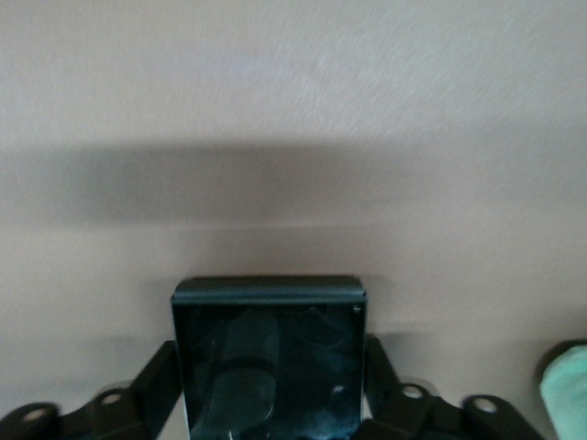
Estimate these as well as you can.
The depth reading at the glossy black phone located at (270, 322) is 12.4 cm.
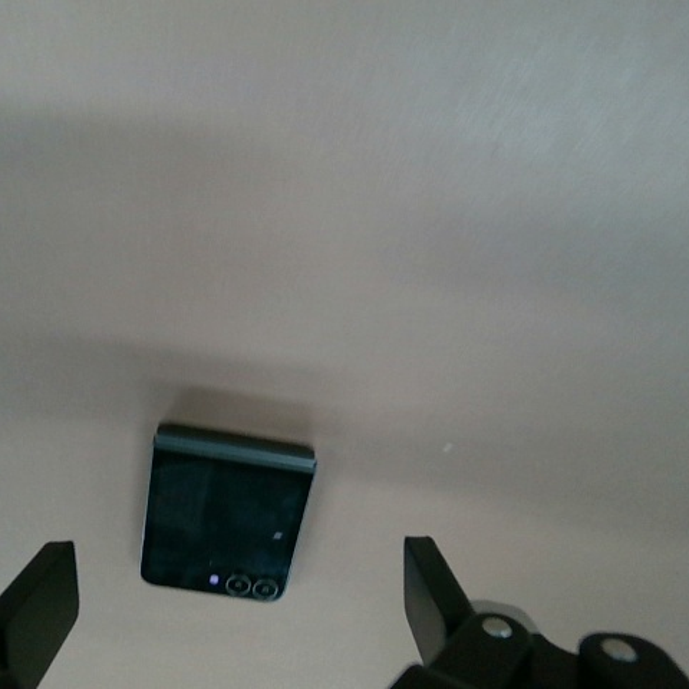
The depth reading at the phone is 24.4 cm.
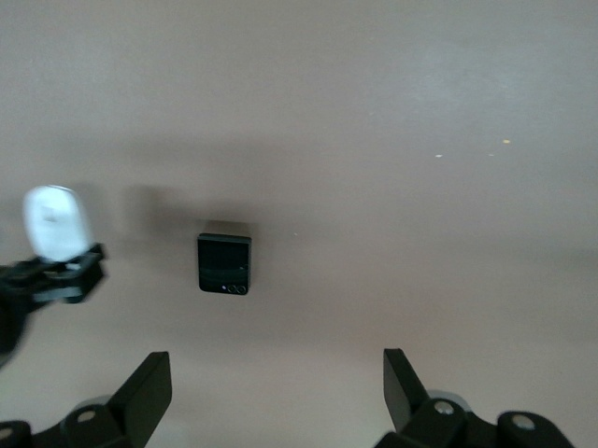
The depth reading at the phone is 48.8 cm.
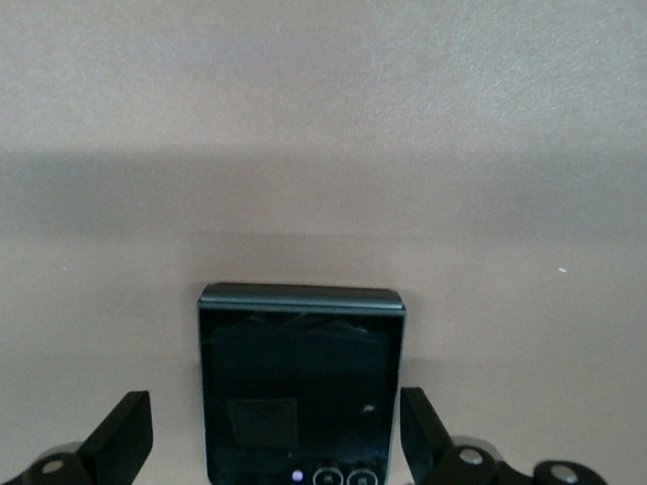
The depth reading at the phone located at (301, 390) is 14.8 cm.
